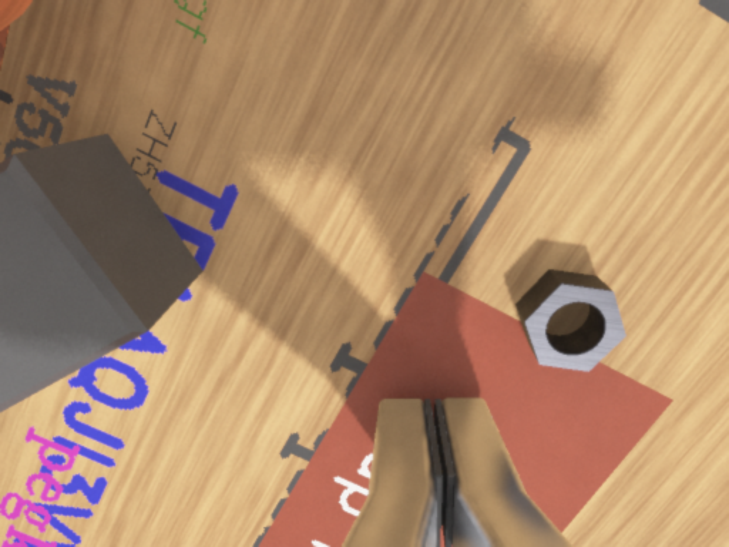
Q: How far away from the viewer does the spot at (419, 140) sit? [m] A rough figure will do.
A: The range from the camera to the spot at (419, 140) is 0.10 m.
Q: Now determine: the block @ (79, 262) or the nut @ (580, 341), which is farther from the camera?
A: Between the block @ (79, 262) and the nut @ (580, 341), the one lying at greater depth is the nut.
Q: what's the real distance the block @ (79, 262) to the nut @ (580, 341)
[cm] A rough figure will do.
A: Measured in 3D, the distance from the block @ (79, 262) to the nut @ (580, 341) is 9 cm.
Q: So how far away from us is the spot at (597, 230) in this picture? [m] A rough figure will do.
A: The distance between the lens and the spot at (597, 230) is 0.10 m.
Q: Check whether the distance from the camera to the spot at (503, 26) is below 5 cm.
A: no
